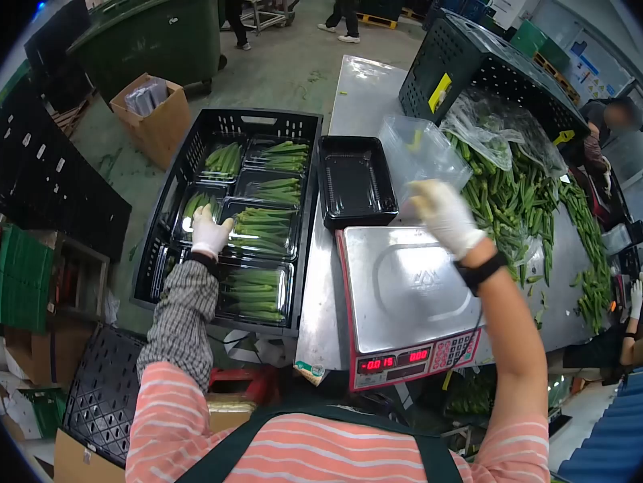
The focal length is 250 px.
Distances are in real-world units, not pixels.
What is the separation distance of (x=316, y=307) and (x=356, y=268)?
0.451ft

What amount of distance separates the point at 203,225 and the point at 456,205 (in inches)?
16.70

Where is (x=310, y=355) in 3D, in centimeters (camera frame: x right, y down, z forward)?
(-2.4, 22.6, 45.3)

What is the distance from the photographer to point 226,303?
0.54 metres

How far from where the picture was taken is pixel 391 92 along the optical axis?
752mm

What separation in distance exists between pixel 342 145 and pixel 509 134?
506 millimetres

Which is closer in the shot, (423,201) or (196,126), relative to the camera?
(423,201)

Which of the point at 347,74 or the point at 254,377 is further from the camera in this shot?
the point at 254,377

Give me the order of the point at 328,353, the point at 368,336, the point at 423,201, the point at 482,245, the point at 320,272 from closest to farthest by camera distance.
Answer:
the point at 482,245 → the point at 423,201 → the point at 368,336 → the point at 328,353 → the point at 320,272

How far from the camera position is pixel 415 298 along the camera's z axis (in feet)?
1.34

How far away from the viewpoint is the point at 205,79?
5.133 feet

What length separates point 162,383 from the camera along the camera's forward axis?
210mm

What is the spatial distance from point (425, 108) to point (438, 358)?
64.7 centimetres

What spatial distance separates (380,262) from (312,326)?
0.19 m

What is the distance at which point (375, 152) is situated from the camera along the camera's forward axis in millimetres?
536

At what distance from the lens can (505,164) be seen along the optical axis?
47.1cm

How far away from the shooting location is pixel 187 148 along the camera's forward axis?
0.60 m

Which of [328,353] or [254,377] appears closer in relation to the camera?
[328,353]

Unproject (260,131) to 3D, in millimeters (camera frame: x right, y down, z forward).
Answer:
(-196, -347, 709)

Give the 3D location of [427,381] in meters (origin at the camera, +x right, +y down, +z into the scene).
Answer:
(0.582, 0.784, 1.117)

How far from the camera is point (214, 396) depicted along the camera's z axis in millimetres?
691

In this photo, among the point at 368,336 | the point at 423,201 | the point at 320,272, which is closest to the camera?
the point at 423,201

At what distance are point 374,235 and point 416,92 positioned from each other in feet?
1.75
